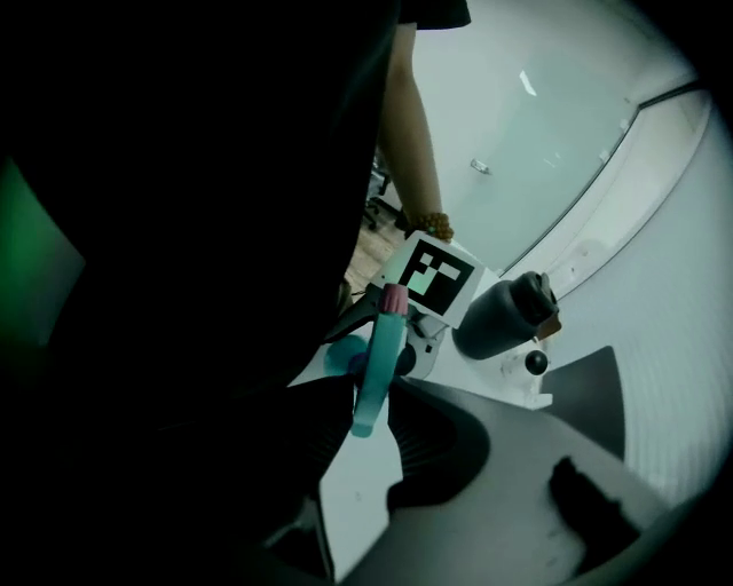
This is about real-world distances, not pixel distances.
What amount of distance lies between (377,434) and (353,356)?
0.163m

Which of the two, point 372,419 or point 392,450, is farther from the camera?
point 392,450

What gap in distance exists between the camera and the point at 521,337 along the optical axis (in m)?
0.246

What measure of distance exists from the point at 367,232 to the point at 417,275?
5.603ft

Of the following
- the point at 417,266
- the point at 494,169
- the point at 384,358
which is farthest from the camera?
the point at 494,169

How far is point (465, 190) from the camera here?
4.111 ft

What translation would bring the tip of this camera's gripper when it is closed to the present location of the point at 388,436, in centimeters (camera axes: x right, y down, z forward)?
(4.0, 18.6, 12.9)

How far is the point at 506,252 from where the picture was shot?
1.291 meters

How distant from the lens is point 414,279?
15.2cm

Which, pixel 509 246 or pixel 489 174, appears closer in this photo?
pixel 489 174

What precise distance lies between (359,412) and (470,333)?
313 mm

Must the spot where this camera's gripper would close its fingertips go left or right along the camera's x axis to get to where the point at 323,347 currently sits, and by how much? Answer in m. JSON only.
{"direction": "left", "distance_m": 0.074}

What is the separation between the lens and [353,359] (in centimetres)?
19.5

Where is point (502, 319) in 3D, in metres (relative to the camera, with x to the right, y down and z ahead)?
(0.236, 0.049, 0.261)

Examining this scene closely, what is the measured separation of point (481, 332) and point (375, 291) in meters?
0.251

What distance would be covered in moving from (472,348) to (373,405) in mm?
320

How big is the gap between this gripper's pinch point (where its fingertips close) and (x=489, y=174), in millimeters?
1678

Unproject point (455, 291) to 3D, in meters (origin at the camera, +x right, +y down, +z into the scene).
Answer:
(0.076, -0.001, 0.142)

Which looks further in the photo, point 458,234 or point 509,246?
point 458,234

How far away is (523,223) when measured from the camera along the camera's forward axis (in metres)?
1.068

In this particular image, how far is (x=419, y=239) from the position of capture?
140 mm

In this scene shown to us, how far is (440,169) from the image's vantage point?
4.193ft

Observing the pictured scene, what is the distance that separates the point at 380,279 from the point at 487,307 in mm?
252

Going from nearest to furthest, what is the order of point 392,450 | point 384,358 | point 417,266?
point 384,358 < point 417,266 < point 392,450

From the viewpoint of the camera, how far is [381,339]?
3.76 inches

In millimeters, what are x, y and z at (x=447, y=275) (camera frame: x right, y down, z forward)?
(67, -15, 140)

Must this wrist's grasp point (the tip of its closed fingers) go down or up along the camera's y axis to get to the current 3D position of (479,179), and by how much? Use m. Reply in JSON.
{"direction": "up", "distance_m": 0.985}
